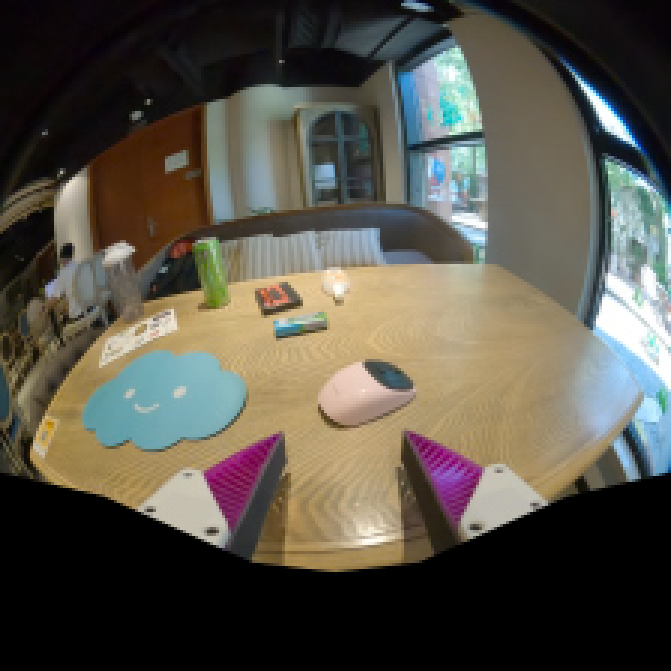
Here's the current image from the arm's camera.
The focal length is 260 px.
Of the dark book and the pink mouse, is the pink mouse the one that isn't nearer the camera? no
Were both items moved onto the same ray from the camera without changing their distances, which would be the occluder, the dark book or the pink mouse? the pink mouse
